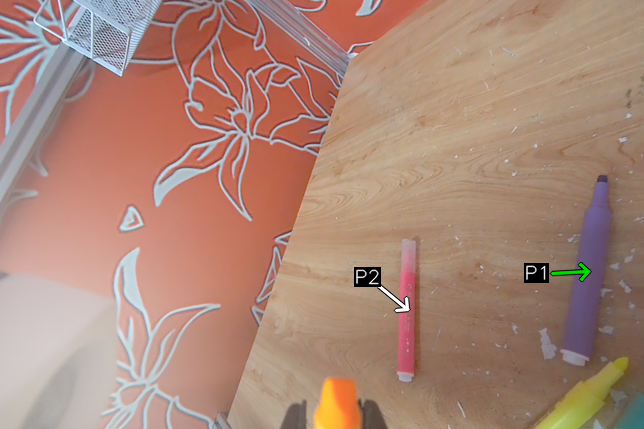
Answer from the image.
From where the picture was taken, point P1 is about 22.6 cm away.
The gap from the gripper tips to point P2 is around 25.8 cm.
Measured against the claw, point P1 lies right.
